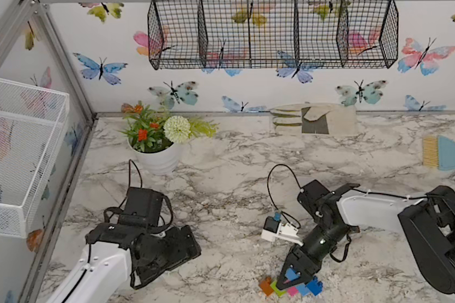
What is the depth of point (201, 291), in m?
0.899
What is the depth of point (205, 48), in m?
1.018
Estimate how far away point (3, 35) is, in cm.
83.7
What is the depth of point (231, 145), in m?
1.166
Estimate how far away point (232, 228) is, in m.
0.994
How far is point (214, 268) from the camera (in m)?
0.931
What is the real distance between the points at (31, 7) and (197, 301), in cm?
76.6
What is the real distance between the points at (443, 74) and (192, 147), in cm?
73.9
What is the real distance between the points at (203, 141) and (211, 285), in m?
0.427
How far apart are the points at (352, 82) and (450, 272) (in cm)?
74.8
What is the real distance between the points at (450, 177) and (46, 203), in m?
1.063
